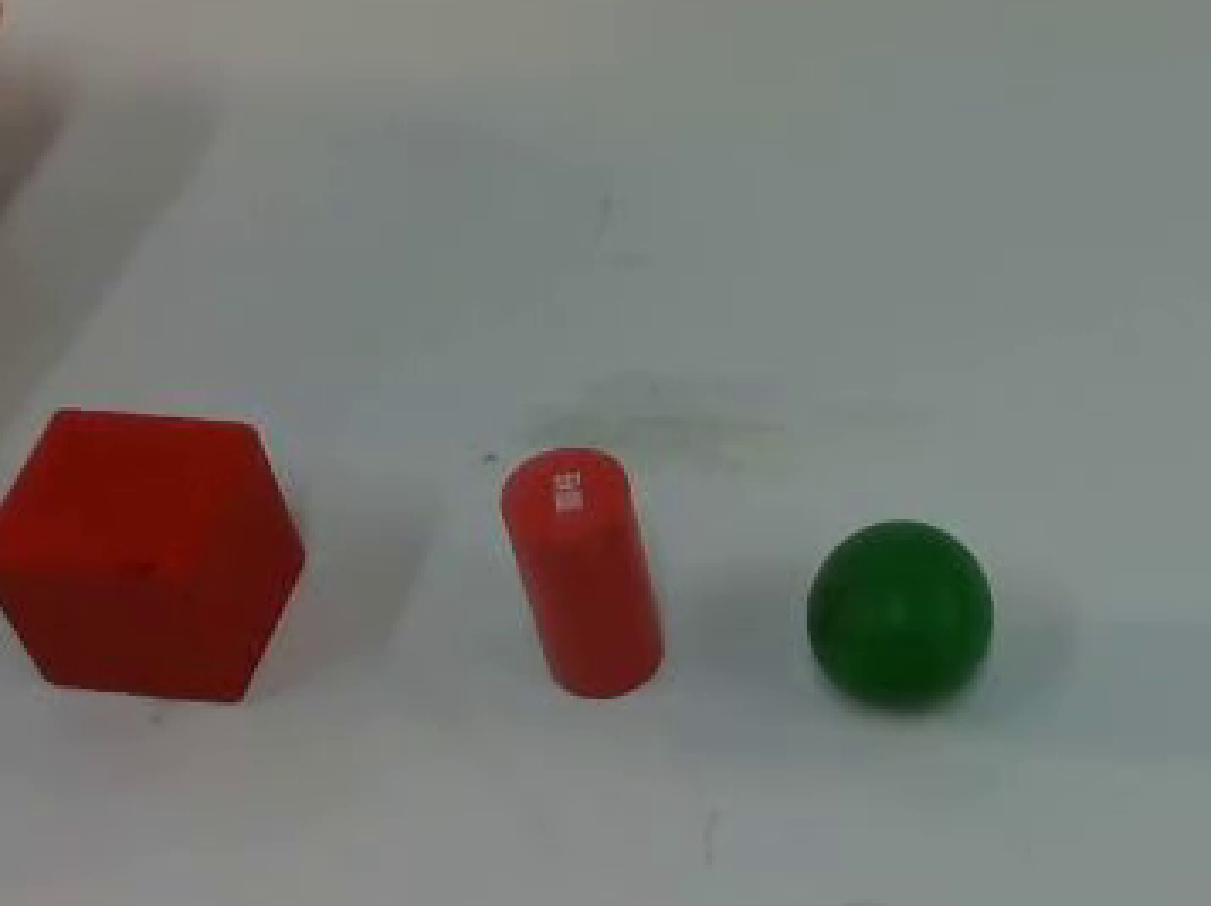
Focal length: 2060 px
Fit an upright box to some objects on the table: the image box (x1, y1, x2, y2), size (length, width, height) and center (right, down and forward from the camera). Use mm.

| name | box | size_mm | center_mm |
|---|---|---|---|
| red cylinder | [502, 448, 665, 699] | [28, 23, 60] | [-3, 31, 479] |
| green ball | [807, 519, 994, 709] | [40, 33, 37] | [69, 42, 470] |

